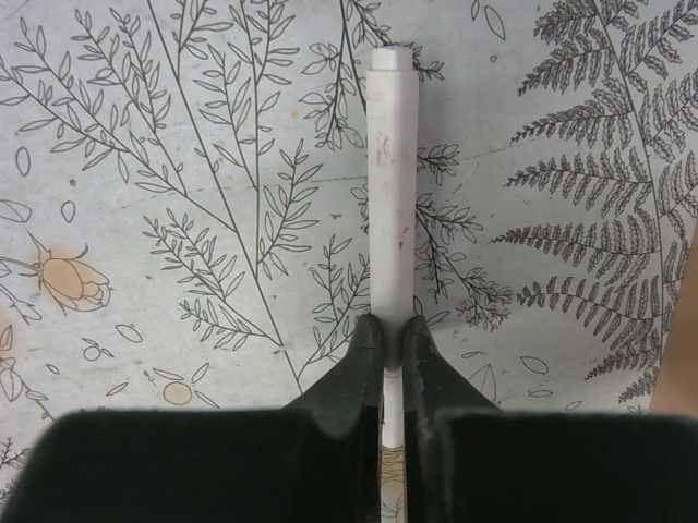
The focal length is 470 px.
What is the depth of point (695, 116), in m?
0.136
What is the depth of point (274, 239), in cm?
13.7
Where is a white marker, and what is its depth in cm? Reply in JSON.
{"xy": [390, 75], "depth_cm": 11.2}
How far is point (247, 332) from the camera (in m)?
0.148
